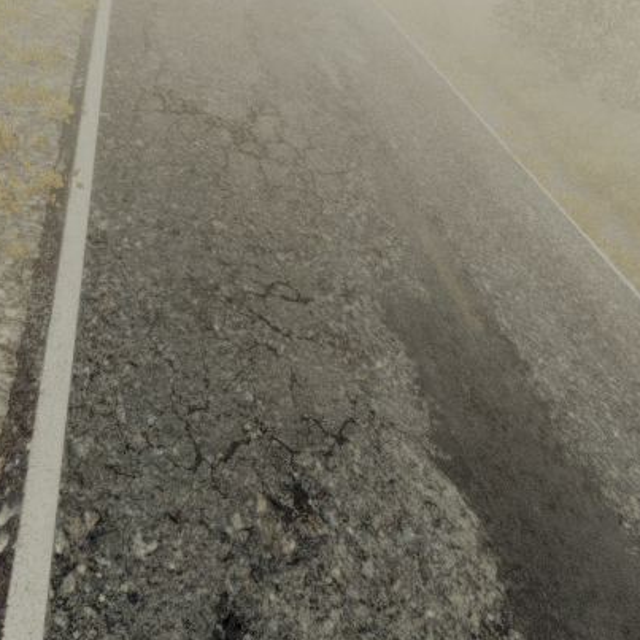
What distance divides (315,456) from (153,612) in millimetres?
1314

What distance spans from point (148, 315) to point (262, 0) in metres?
9.02

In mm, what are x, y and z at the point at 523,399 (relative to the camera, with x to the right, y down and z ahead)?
(1690, 674, 4580)

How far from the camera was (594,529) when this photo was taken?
389 cm

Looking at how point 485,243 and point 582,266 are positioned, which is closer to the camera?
point 485,243

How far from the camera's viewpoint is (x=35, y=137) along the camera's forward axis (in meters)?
4.43

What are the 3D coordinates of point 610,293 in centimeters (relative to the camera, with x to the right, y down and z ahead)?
(369, -35, 709)

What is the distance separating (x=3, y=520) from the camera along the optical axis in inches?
93.6

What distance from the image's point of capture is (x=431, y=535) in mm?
3256

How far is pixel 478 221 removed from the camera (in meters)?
6.80

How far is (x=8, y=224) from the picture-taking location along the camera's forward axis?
3.74m

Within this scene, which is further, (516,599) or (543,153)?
(543,153)

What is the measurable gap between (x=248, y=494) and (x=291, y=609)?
623 millimetres

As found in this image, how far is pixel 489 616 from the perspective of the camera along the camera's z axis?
3.06 metres

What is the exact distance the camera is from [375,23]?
1267 cm

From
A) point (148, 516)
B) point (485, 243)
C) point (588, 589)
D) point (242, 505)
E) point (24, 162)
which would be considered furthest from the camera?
point (485, 243)

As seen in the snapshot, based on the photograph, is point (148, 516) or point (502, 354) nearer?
point (148, 516)

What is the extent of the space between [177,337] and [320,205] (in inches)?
101

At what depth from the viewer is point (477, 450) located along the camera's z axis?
3.93 metres

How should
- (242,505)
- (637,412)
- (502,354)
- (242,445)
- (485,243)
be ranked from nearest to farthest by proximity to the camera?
1. (242,505)
2. (242,445)
3. (502,354)
4. (637,412)
5. (485,243)

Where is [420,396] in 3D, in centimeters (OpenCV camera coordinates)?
(75, 59, 407)

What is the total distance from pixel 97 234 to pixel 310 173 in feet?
8.97

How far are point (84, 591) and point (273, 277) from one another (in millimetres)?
2725
